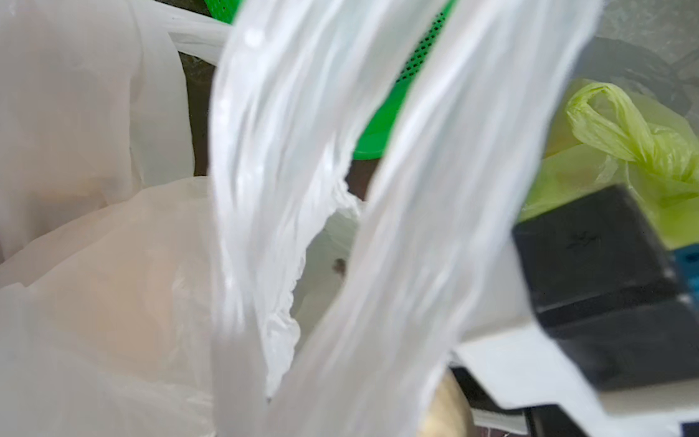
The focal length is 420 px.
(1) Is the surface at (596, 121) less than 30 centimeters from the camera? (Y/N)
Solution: N
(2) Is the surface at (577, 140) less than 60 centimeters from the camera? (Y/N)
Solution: Y
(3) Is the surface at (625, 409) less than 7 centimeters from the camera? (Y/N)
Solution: N
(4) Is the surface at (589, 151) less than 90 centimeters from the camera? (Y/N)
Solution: Y
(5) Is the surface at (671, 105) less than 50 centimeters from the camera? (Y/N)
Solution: N
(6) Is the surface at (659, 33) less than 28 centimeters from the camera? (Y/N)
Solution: N
